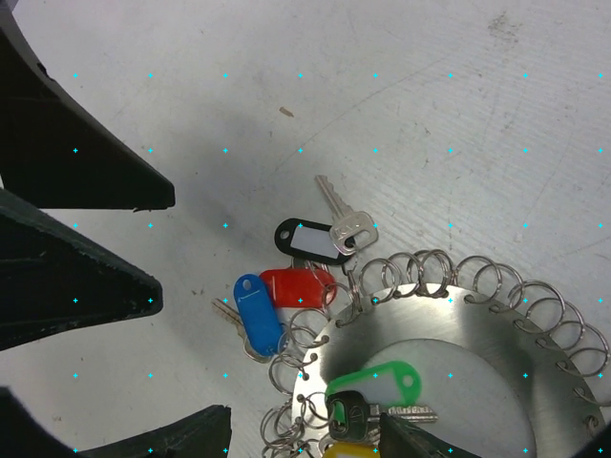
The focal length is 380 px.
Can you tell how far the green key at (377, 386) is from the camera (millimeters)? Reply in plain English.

185 millimeters or so.

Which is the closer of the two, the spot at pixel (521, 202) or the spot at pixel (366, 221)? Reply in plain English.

The spot at pixel (521, 202) is the nearer one.

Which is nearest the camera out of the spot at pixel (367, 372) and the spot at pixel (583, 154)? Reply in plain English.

Closer: the spot at pixel (583, 154)

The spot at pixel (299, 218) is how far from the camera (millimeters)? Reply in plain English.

214 millimeters.

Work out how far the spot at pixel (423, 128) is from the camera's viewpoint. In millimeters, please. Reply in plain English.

Roughly 190 millimeters from the viewpoint.

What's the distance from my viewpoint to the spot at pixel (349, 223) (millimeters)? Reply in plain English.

Maybe 200 millimeters.

